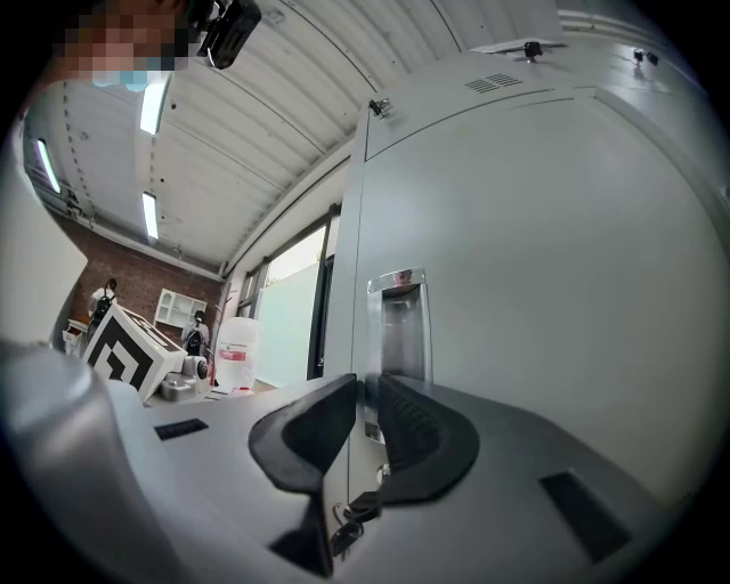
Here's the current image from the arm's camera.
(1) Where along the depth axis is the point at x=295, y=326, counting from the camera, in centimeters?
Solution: Roughly 154.0 centimeters.
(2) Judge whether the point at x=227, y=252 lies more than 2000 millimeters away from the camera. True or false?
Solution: True
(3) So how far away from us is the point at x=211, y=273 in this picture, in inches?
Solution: Looks like 123.7 inches.
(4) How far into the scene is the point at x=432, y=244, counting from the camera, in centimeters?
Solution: The camera is 11.2 centimeters from the point at x=432, y=244.
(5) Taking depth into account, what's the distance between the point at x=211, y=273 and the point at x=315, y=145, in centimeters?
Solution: Roughly 369.4 centimeters in a straight line.
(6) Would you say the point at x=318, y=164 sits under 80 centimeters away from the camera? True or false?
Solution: False
